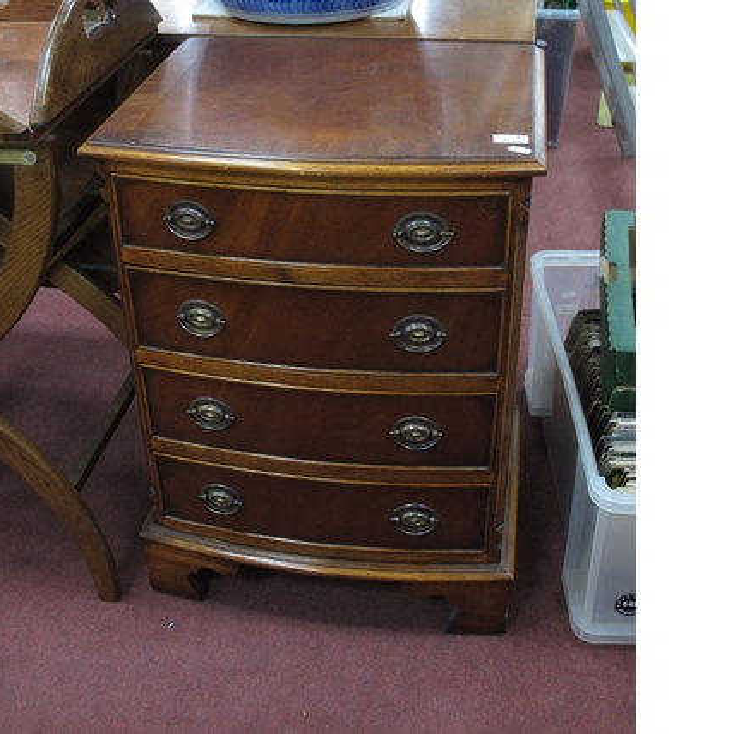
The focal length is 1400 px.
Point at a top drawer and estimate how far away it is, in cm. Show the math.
Position in the image: (314, 225)
Opposite edges: (119, 211), (506, 235)
Size in the image = sqrt((506 - 119)**2 + (235 - 211)**2) = 388 px
Actual size ~ 42.5 cm
Depth = focal length * actual size / size in the image = 1400 * 42.5 / 388 = 153.4 cm
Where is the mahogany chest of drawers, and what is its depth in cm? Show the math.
Position in the image: (330, 306)
Opposite edges: (314, 43), (345, 573)
Size in the image = sqrt((345 - 314)**2 + (573 - 43)**2) = 531 px
Actual size ~ 61.6 cm
Depth = focal length * actual size / size in the image = 1400 * 61.6 / 531 = 162.4 cm
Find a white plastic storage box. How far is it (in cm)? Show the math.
Position in the image: (577, 458)
Opposite edges: (546, 252), (611, 643)
Size in the image = sqrt((611 - 546)**2 + (643 - 252)**2) = 396 px
Actual size ~ 53.2 cm
Depth = focal length * actual size / size in the image = 1400 * 53.2 / 396 = 188.1 cm
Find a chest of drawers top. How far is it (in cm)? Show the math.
Position in the image: (333, 110)
Opposite edges: (83, 148), (539, 107)
Size in the image = sqrt((539 - 83)**2 + (148 - 107)**2) = 458 px
Actual size ~ 51.6 cm
Depth = focal length * actual size / size in the image = 1400 * 51.6 / 458 = 157.7 cm
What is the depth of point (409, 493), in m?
1.731
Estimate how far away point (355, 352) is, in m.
1.611
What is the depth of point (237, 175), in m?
1.499
